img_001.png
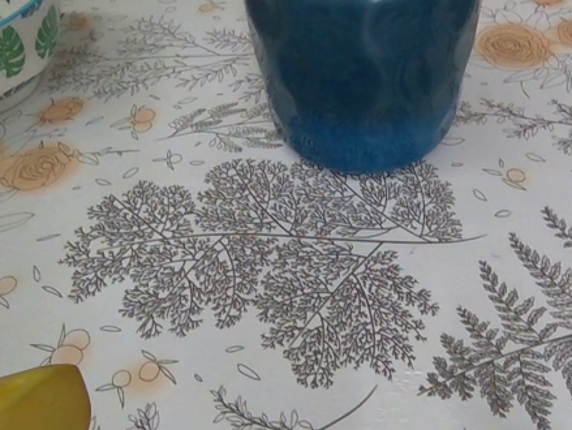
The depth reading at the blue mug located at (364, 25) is 151mm.
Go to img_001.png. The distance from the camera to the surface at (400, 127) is 188mm.
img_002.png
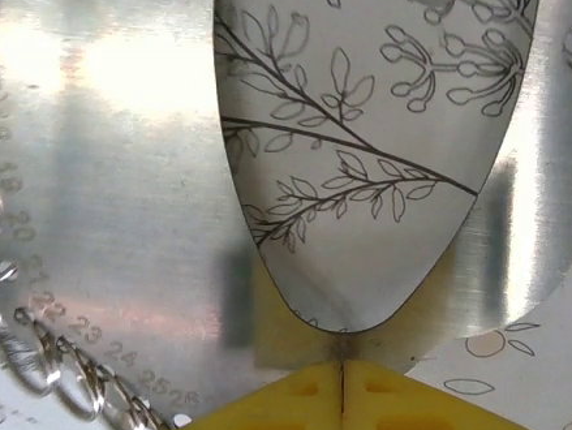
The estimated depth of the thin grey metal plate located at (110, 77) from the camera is 96mm.
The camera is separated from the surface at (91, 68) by 95mm.
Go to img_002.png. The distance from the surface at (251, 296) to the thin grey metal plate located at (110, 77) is 51mm.
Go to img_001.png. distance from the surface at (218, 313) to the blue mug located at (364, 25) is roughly 109mm
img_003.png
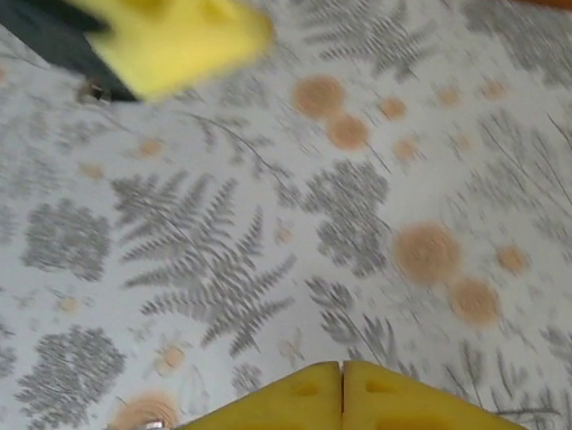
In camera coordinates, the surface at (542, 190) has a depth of 326mm.
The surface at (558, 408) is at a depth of 269mm.
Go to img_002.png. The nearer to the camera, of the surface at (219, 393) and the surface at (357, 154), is the surface at (357, 154).
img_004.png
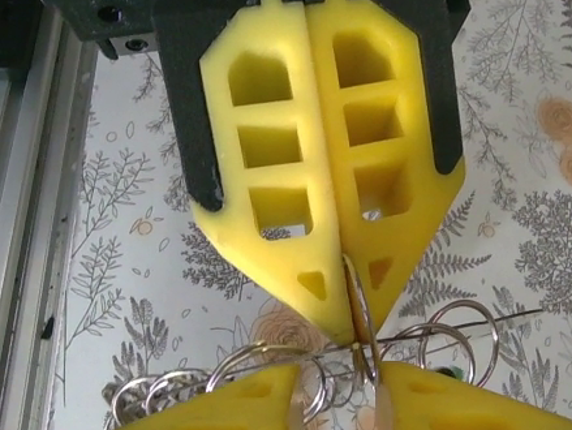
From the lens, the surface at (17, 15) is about 324mm away.
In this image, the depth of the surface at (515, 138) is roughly 338mm.
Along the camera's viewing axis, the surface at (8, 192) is 291mm out.
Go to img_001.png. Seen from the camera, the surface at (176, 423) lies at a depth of 163mm.
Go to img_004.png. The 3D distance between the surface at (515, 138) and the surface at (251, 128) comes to 300mm.
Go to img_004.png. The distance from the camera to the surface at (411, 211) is 94mm.
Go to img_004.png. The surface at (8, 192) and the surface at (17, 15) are 117mm apart.
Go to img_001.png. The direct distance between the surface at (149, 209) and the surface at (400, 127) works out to 108mm.
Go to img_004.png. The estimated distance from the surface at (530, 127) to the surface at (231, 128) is 317mm.
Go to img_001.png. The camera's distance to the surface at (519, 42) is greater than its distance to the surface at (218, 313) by 73mm.
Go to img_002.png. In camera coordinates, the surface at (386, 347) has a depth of 112mm.
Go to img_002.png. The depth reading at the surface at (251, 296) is 110mm.
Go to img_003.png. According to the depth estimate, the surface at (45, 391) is 314mm from the camera.
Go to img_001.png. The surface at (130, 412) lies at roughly 167mm from the camera.
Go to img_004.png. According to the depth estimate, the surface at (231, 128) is 90mm from the camera.
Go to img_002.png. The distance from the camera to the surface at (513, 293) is 104mm.
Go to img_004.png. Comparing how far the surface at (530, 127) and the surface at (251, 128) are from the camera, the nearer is the surface at (251, 128).
